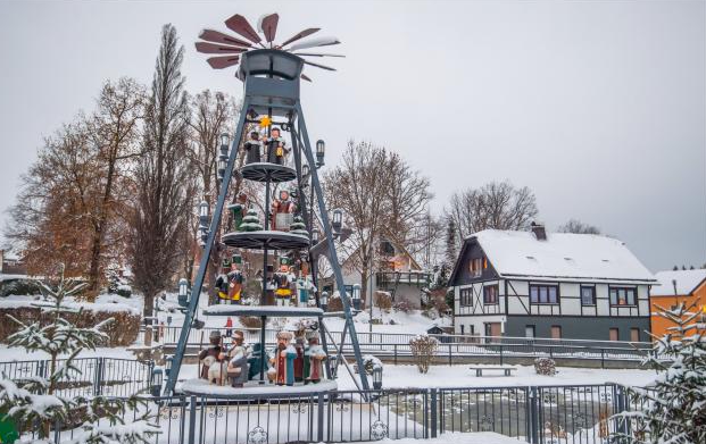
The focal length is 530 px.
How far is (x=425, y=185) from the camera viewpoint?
133 ft

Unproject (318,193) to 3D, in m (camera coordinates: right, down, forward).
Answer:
(-0.72, -0.60, 11.21)

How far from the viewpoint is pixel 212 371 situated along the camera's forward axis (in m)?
10.1

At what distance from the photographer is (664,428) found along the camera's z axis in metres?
7.20

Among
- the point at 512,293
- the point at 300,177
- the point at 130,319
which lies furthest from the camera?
the point at 512,293

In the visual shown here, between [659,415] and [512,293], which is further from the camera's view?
[512,293]

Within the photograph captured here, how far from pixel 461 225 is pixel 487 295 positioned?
22.6 metres

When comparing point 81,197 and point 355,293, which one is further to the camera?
point 81,197

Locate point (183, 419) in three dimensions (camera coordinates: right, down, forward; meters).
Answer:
(-2.54, 2.97, 7.95)

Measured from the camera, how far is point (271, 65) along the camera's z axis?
38.4 feet

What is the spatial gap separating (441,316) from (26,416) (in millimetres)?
39903

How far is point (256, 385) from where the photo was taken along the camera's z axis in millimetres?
10173

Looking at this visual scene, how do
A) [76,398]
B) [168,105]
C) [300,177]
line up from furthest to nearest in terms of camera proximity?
[168,105] > [300,177] > [76,398]

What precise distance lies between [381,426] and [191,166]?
2575 cm

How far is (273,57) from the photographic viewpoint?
11596mm

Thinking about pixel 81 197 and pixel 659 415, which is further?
pixel 81 197

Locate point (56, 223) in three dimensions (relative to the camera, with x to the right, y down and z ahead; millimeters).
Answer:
(-14302, 55, 25486)

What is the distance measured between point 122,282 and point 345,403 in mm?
34890

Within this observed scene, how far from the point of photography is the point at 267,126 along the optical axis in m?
11.8

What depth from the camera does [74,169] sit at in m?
26.5

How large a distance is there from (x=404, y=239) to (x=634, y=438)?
31.9 m

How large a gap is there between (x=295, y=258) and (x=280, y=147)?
278 centimetres

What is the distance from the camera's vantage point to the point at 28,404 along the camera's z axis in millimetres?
5862
